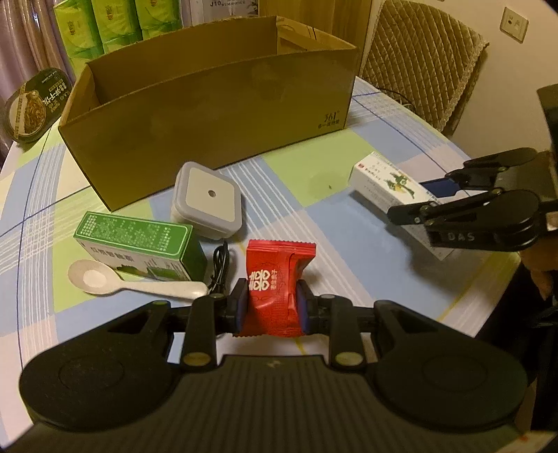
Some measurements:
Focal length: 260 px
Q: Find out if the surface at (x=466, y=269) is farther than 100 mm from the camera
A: Yes.
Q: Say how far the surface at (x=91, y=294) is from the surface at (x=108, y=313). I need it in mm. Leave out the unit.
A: 31
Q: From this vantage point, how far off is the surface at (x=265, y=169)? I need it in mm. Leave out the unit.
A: 302
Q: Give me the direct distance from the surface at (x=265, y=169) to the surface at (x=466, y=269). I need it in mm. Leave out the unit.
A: 259
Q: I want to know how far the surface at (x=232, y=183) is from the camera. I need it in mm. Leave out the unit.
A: 256
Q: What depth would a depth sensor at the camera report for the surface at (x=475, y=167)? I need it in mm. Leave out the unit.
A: 183
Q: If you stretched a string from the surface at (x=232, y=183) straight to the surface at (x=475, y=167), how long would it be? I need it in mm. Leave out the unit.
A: 242
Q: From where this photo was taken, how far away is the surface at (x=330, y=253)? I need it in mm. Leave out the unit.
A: 236
